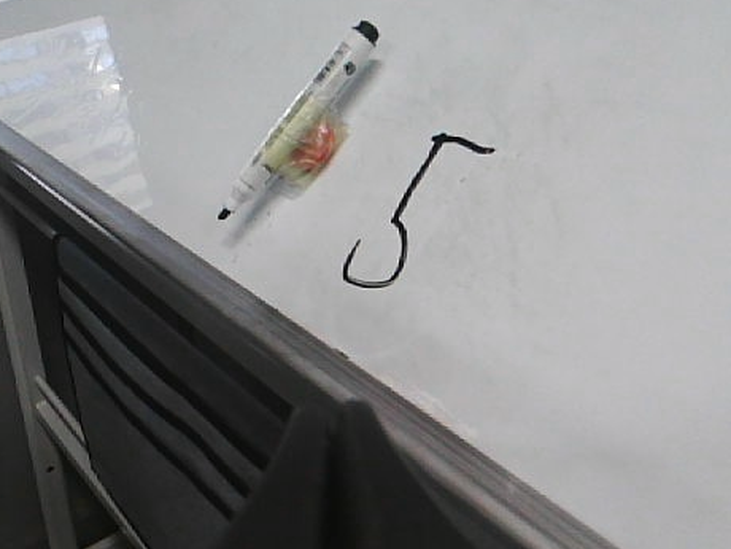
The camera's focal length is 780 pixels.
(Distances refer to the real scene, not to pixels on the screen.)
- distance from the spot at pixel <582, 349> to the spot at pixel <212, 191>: 10.0 inches
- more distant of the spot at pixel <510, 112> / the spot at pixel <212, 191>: the spot at pixel <212, 191>
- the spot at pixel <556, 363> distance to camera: 12.0 inches
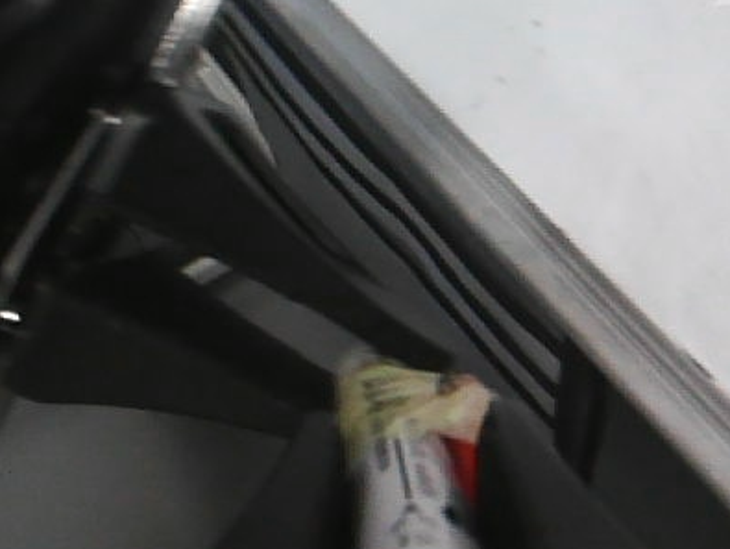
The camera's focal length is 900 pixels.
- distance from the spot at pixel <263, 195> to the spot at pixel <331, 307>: 0.9 inches
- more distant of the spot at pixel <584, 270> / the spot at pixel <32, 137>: the spot at pixel <584, 270>
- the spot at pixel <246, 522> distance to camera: 3.4 inches
